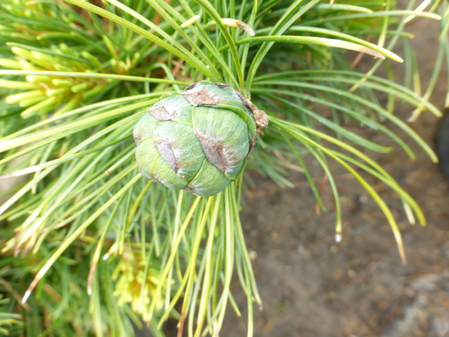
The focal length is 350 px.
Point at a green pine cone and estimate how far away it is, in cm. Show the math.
Position in the image: (197, 138)
Endpoints: (139, 166), (259, 110)
Size in pixels = sqrt((259 - 139)**2 + (166 - 110)**2) = 132 px
Physical size ~ 4.6 cm
Distance from the camera = focal length * physical size / size in pixels = 350 * 4.6 / 132 = 12.2 cm
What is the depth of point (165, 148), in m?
0.117
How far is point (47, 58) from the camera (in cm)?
16.2
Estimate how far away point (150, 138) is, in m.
0.121
